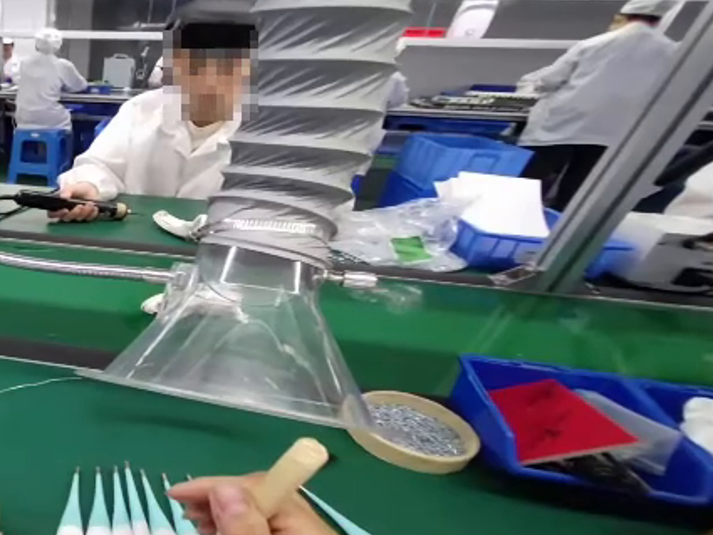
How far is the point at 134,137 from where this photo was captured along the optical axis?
106.1 centimetres

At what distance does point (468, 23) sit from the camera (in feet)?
14.910

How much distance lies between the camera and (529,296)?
37.82 inches

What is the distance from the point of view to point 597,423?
0.487 m

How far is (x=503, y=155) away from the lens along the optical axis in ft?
12.560

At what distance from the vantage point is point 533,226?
1130 millimetres

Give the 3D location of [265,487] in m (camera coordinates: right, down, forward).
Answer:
(-0.033, 0.123, 0.234)

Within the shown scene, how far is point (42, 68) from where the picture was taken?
289.8 cm

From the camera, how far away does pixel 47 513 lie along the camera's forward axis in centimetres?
29.0

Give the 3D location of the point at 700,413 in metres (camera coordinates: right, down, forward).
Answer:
(0.203, 0.133, 0.530)

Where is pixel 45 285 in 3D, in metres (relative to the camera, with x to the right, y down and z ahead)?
(-0.339, 0.029, 0.566)

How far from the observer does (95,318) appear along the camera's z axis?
1.660 ft
